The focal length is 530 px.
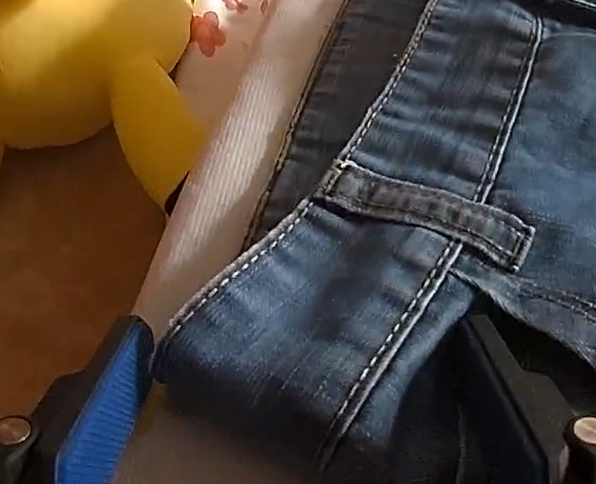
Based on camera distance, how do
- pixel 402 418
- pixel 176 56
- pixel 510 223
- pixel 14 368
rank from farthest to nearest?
pixel 176 56
pixel 14 368
pixel 510 223
pixel 402 418

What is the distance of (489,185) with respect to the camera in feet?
0.443

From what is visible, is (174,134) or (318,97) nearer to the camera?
(318,97)

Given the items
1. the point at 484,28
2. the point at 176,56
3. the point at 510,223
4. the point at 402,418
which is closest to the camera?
the point at 402,418

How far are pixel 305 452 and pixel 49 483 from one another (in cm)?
5.3

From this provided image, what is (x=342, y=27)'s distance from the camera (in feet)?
0.636

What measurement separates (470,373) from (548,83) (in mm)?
104

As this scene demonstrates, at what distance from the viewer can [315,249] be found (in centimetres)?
12.5

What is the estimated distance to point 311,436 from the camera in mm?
100

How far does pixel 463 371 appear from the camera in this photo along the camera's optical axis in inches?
3.98

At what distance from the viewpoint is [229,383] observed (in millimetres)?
101

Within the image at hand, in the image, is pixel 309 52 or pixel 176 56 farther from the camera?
pixel 176 56

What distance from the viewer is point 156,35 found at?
411 millimetres

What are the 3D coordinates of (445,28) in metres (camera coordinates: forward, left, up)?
(0.167, -0.050, 0.072)

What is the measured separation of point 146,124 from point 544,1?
0.911 ft

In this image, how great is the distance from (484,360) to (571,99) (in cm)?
10.1

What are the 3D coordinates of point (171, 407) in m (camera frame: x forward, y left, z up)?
(0.116, 0.029, -0.038)

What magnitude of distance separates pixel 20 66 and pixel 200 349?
0.346m

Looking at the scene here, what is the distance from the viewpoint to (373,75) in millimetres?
170

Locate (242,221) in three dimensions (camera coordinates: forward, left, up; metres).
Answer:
(0.147, 0.015, 0.006)

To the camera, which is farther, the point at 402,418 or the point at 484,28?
the point at 484,28

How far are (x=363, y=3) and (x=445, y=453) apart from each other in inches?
6.72

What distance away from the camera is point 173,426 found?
0.114 metres
